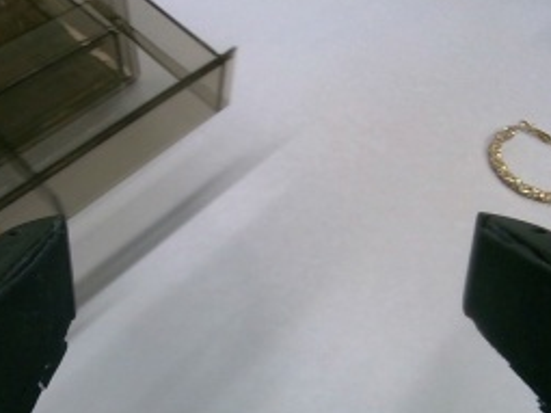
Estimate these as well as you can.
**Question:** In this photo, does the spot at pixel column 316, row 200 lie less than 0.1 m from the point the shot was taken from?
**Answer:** Nope

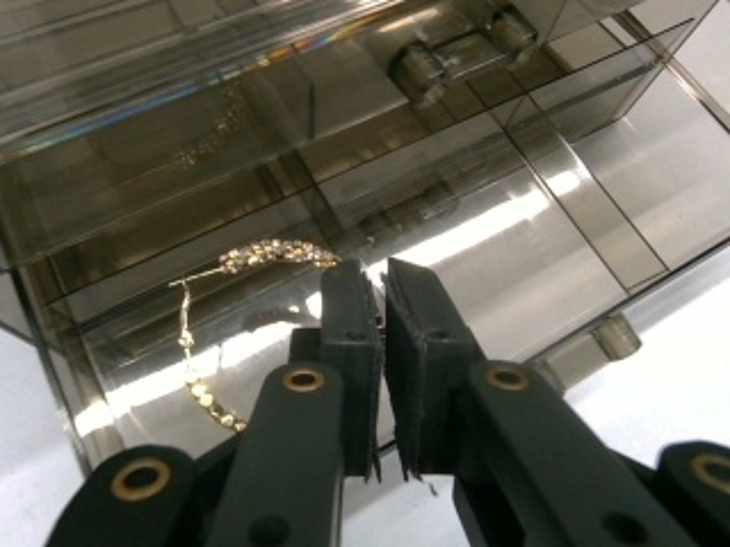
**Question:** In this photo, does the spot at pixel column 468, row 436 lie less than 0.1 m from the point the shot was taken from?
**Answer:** Yep

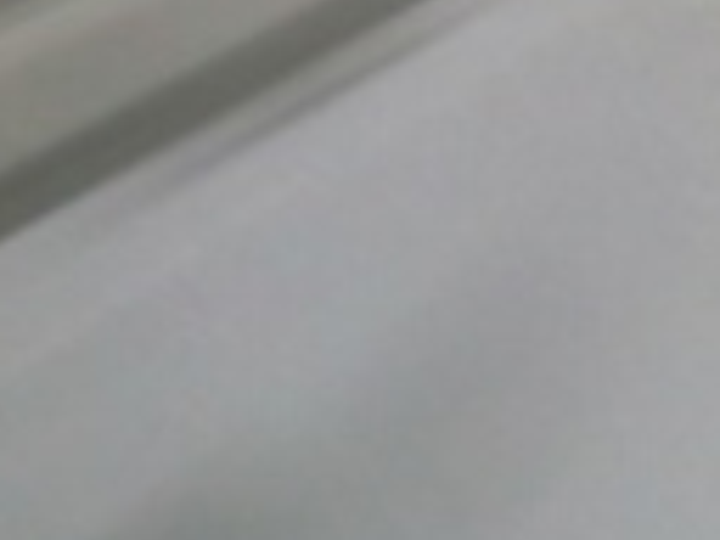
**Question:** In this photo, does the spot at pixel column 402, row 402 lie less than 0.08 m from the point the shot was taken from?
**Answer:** Nope

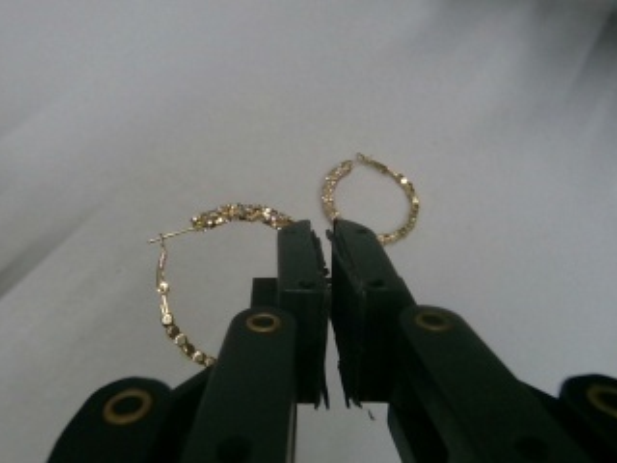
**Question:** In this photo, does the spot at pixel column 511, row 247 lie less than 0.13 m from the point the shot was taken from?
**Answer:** Nope

